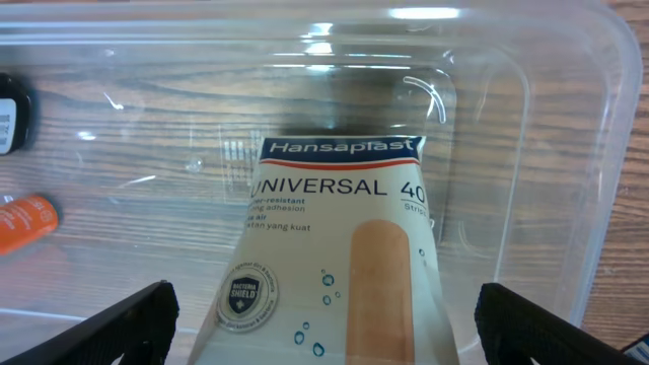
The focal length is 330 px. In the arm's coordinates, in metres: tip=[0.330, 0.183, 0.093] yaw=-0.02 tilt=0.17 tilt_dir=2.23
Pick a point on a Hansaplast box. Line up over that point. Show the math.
Hansaplast box: at (335, 233)
Going straight down, the gripper lands at: (322, 293)
Gap right in the image ~ 0.003 m
Gap up in the image ~ 0.010 m
Image right, in the arm's axes = (cos(yaw), sin(yaw)) = (cos(-0.02), sin(-0.02)) = (1.000, -0.020)
Image up, in the arm's axes = (-sin(yaw), cos(yaw)) = (0.020, 1.000)
Move = gap right * image right + gap up * image up = 0.003 * (1.000, -0.020) + 0.010 * (0.020, 1.000) = (0.003, 0.010) m
Target = tip + move = (0.330, 0.183) + (0.003, 0.010) = (0.333, 0.193) m
Length of the move = sqrt(0.003**2 + 0.010**2) = 0.010 m
Lined up to begin with (within 0.02 m)? 0.010 < 0.02, so yes
